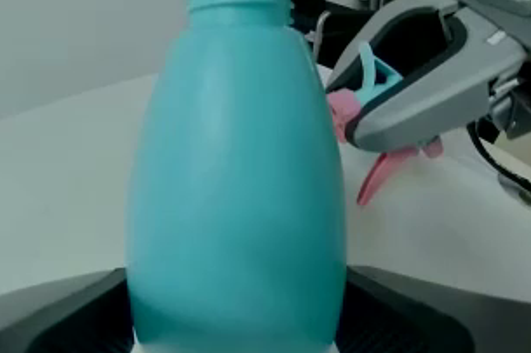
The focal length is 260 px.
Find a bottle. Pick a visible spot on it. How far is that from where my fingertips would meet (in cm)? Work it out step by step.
Where the fingertips would meet: pixel (253, 265), depth ≈ 11.0 cm
Bottle: pixel (237, 228), depth ≈ 5.4 cm
Ahead = object depth − fingertip depth = 5.4 − 11.0 = -5.6 cm
Right of the fingertips ≈ -0.8 cm
Down from the fingertips ≈ -3.6 cm
Straight-line distance = √(ahead² + right² + down²) = √((-5.6)² + (-0.8)² + (-3.6)²) = 6.7 cm
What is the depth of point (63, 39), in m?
0.828
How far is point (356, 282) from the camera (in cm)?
6.6
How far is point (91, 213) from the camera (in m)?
0.196
